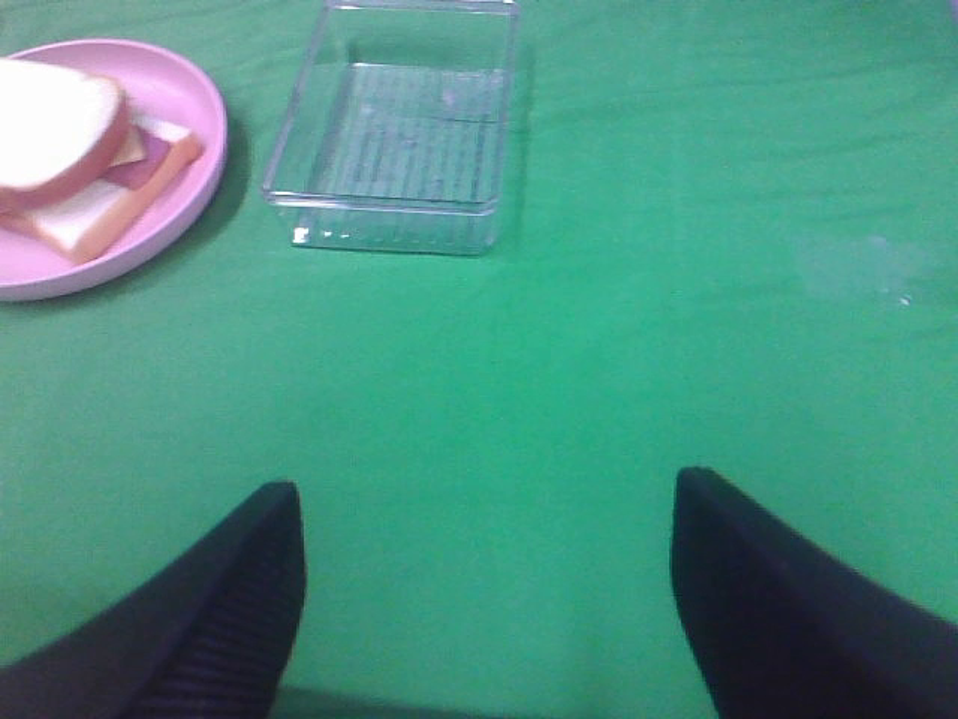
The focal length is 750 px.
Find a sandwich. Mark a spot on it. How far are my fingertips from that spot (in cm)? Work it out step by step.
Where the fingertips would meet: pixel (480, 528), depth ≈ 12.0 cm
Sandwich: pixel (66, 156), depth ≈ 42.2 cm
Forward = object depth − fingertip depth = 42.2 − 12.0 = 30.2 cm
Right of the fingertips ≈ -23.1 cm
Down from the fingertips ≈ -13.0 cm
Straight-line distance = √(forward² + right² + down²) = √(30.2² + (-23.1)² + (-13.0)²) = 40.2 cm
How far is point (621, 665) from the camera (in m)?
0.320
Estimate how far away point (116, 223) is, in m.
0.442
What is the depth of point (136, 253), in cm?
41.7
